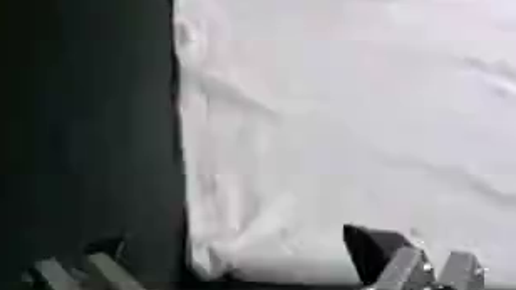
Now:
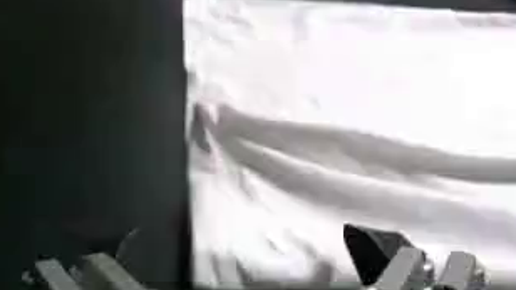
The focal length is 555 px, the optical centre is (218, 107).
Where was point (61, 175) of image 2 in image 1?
[43, 77]
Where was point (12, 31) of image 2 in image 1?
out of view
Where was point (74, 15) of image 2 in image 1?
out of view
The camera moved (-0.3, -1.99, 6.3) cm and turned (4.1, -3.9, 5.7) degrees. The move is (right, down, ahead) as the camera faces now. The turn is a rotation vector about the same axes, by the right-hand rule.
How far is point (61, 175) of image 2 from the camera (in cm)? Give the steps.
Same point in image 1: (43, 77)
Lens distortion: small
Corrected for the turn = (43, 77) rotated by (-4.1, 3.9, -5.7) degrees = (84, 132)
Shift in y = 132 − 175 = -43 px
Pixels from centre = 132 − 107 = 25 px
Depth = (focal length × move down − pixels from centre × move ahead) / shift = (555 × (-1.99) − 25 × 6.3) / (-43) = (-1104.45 − 157.5) / (-43) = -1261.95 / (-43) = 29.3 cm
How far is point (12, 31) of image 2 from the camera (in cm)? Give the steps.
Same point in image 1: out of view, so can't triangulate
Depth ≈ 45.3 cm
